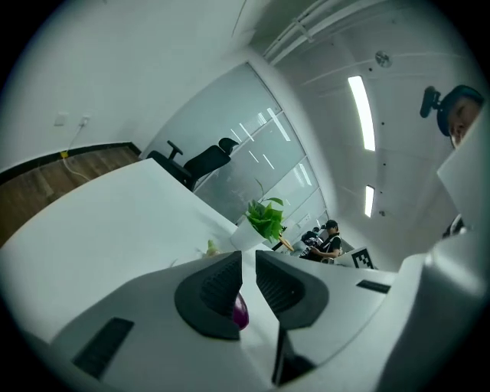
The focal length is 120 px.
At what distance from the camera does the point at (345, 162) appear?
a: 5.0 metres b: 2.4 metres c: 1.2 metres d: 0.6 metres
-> b
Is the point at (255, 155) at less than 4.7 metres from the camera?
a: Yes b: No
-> a
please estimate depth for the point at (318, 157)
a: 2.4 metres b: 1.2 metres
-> a
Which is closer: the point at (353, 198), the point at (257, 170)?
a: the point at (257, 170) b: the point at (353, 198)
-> a
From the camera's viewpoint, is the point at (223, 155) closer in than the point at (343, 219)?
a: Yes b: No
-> a
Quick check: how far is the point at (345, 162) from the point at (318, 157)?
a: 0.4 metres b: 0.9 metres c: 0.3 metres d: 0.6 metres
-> b
